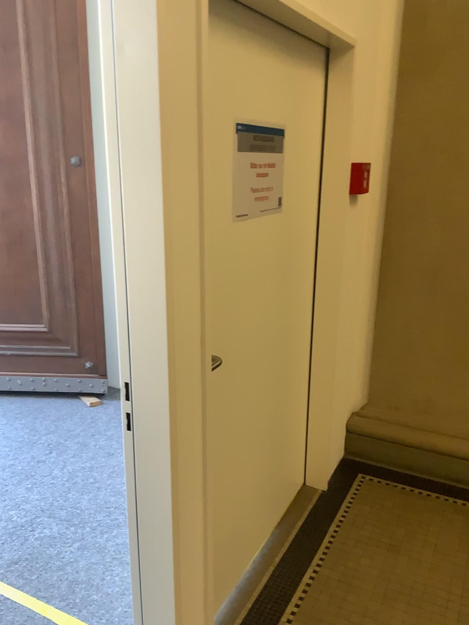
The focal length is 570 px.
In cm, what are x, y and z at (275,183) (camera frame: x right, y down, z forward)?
(15, -46, 201)

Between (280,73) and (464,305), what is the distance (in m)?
1.45

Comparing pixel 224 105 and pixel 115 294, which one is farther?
pixel 224 105

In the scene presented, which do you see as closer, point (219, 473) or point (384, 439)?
point (219, 473)

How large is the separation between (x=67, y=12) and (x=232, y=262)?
2178 millimetres

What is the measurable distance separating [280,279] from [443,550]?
1329mm

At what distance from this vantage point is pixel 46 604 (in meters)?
2.00

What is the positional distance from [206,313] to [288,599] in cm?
125

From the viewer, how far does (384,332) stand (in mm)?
2959

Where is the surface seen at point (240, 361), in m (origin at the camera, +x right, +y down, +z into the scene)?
(0.02, 0.17, 1.94)

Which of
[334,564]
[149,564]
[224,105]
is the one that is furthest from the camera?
[334,564]

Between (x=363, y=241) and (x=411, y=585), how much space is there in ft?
5.16

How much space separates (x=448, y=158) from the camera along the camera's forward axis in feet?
8.54

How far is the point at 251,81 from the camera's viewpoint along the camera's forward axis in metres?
1.75

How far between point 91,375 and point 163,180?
2709 millimetres

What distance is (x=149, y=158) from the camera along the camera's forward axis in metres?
1.15

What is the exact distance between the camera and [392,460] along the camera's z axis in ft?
9.79

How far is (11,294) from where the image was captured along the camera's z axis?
3.56 meters

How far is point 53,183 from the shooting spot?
11.0 feet

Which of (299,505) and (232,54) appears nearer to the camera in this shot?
(232,54)

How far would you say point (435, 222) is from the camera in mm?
2700

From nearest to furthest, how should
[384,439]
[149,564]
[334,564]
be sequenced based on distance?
[149,564] → [334,564] → [384,439]

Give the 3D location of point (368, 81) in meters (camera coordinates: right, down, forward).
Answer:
(0.61, -1.05, 2.56)
